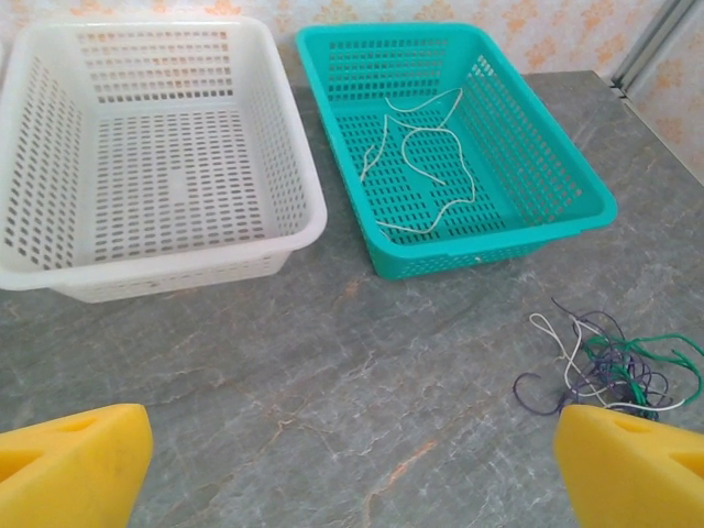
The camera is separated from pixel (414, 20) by 0.596 meters.
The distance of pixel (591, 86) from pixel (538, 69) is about 0.095 meters.
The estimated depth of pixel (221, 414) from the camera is 0.370 meters.
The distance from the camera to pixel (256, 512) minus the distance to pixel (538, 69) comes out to -0.401 meters.
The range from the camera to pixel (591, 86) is 0.735 meters.
